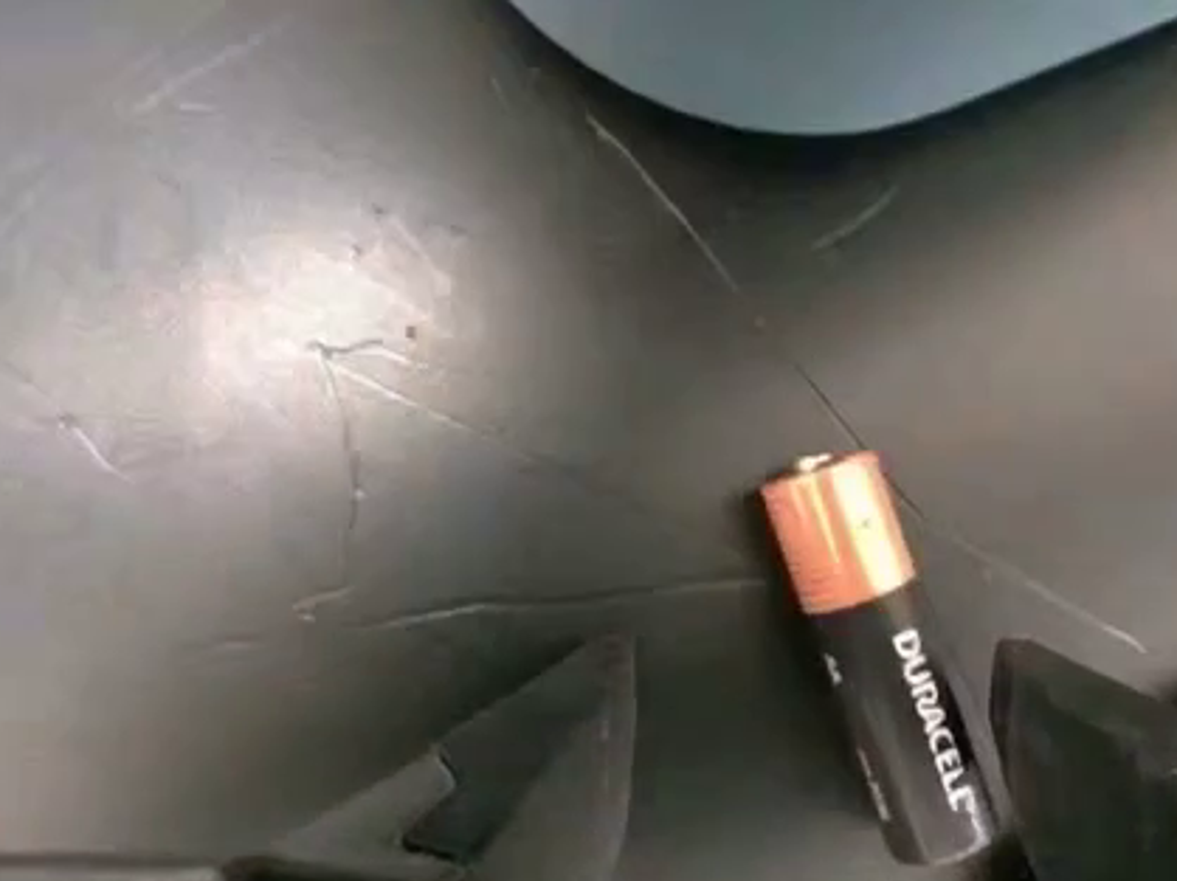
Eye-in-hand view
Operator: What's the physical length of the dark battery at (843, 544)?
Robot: 0.051 meters
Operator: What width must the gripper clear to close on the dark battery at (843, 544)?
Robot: 0.013 meters
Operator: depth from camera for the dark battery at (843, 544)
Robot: 0.107 meters
